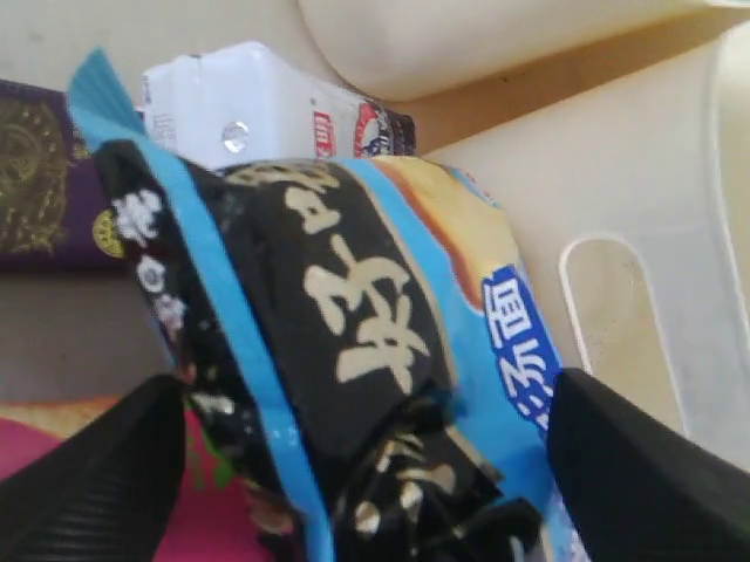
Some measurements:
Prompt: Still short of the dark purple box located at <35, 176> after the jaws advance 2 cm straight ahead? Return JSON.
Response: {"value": true}

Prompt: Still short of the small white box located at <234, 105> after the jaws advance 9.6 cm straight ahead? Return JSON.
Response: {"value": false}

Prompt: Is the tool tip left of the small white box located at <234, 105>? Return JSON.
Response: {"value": false}

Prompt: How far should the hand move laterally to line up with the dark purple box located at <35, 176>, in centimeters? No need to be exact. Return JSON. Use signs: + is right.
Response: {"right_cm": -9}

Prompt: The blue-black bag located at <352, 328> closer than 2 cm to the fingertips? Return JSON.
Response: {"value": false}

